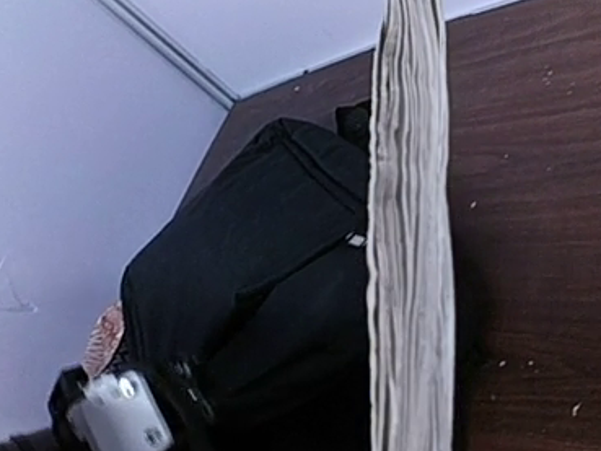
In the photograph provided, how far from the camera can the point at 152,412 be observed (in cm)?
23.6

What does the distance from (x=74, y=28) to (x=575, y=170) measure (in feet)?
2.726

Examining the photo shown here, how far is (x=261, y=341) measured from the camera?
39.4 centimetres

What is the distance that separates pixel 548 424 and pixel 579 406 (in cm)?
2.3

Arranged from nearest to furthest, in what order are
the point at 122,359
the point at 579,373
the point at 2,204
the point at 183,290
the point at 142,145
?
the point at 579,373, the point at 183,290, the point at 122,359, the point at 2,204, the point at 142,145

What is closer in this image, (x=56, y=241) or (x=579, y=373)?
(x=579, y=373)

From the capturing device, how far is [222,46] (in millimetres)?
921

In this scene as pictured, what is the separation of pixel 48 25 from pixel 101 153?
243 millimetres

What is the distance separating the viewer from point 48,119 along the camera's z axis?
0.836 m

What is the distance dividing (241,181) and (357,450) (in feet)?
1.057

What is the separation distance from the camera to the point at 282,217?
0.496 meters

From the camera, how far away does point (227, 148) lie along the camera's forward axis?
0.914 m

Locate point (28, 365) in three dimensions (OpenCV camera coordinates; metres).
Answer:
(-0.433, 0.214, 0.784)

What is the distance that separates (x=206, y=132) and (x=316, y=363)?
754mm

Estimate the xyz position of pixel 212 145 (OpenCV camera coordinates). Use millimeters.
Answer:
(-158, -141, 973)

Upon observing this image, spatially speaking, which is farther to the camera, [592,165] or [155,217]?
[155,217]

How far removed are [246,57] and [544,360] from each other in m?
0.745

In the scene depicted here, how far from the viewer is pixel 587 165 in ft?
1.267

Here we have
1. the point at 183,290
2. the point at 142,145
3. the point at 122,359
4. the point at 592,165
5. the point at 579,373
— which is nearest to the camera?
the point at 579,373

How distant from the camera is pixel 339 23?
764 mm

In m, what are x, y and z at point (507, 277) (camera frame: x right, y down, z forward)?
(0.153, 0.039, 0.389)

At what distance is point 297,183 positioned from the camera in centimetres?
52.7

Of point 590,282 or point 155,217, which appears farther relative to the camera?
point 155,217
